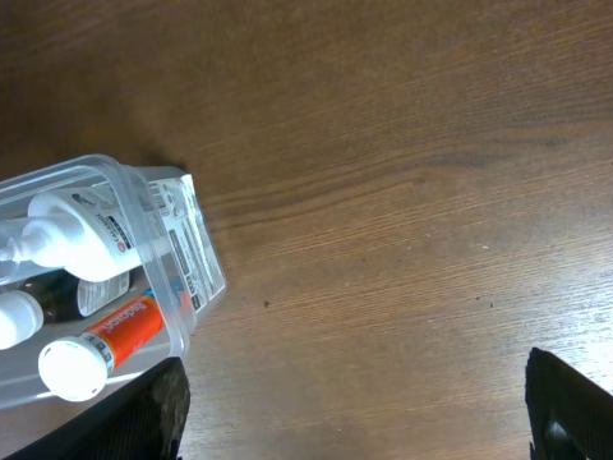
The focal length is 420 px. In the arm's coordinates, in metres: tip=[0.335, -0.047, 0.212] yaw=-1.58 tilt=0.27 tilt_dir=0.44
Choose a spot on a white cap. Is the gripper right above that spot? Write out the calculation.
White cap: pixel (7, 318)
Going straight down, the gripper lands at: (376, 220)
Error right in the picture ≈ -0.202 m
Error up in the picture ≈ -0.043 m
Picture right, in the arm's axes = (cos(yaw), sin(yaw)) = (cos(-1.58), sin(-1.58)) = (-0.009, -1.000)
Picture up, in the arm's axes = (-sin(yaw), cos(yaw)) = (1.000, -0.009)
Move = error right * picture right + error up * picture up = -0.202 * (-0.009, -1.000) + (-0.043) * (1.000, -0.009) = (-0.041, 0.202) m
Goal = tip + move = (0.335, -0.047) + (-0.041, 0.202) = (0.294, 0.155) m
Distance to move = sqrt((-0.041)^2 + 0.202^2) = 0.206 m
Lined up (within 0.02 m)? 0.206 >= 0.02, so no
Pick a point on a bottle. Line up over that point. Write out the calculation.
Bottle: pixel (55, 298)
Going straight down, the gripper lands at: (376, 220)
Error right in the picture ≈ -0.201 m
Error up in the picture ≈ -0.042 m
Picture right, in the arm's axes = (cos(yaw), sin(yaw)) = (cos(-1.58), sin(-1.58)) = (-0.009, -1.000)
Picture up, in the arm's axes = (-sin(yaw), cos(yaw)) = (1.000, -0.009)
Move = error right * picture right + error up * picture up = -0.201 * (-0.009, -1.000) + (-0.042) * (1.000, -0.009) = (-0.040, 0.201) m
Goal = tip + move = (0.335, -0.047) + (-0.040, 0.201) = (0.295, 0.154) m
Distance to move = sqrt((-0.040)^2 + 0.201^2) = 0.205 m
Lined up already (within 0.02 m)? 0.205 >= 0.02, so no
